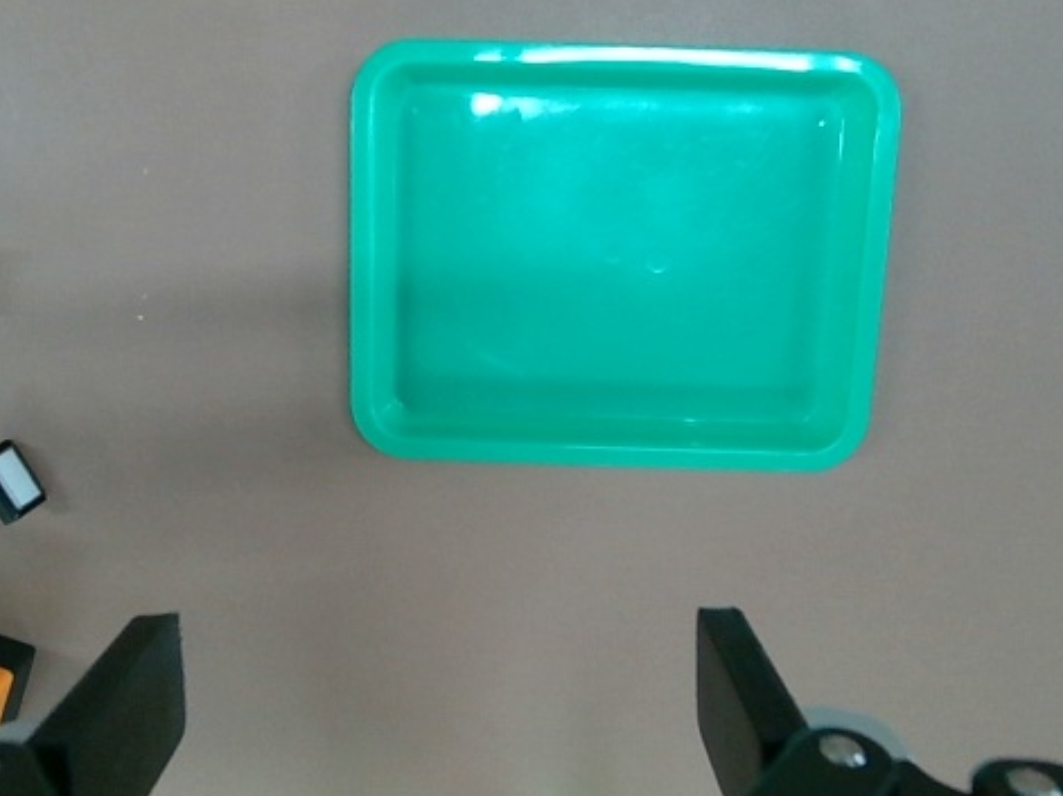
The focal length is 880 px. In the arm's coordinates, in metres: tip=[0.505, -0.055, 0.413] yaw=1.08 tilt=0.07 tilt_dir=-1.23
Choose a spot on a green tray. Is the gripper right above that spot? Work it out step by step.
Green tray: at (619, 246)
Spot straight below the gripper: (503, 293)
Gap right in the picture ≈ 0.076 m
Gap up in the picture ≈ 0.029 m
Picture right, in the arm's axes = (cos(yaw), sin(yaw)) = (cos(1.08), sin(1.08)) = (0.471, 0.882)
Picture up, in the arm's axes = (-sin(yaw), cos(yaw)) = (-0.882, 0.471)
Move = gap right × picture right + gap up × picture up = 0.076 × (0.471, 0.882) + 0.029 × (-0.882, 0.471) = (0.010, 0.081) m
Target = tip + move = (0.505, -0.055) + (0.010, 0.081) = (0.515, 0.026) m
Distance to move = √(0.010² + 0.081²) = 0.082 m
Lined up (within 0.02 m)? 0.082 ≥ 0.02, so no
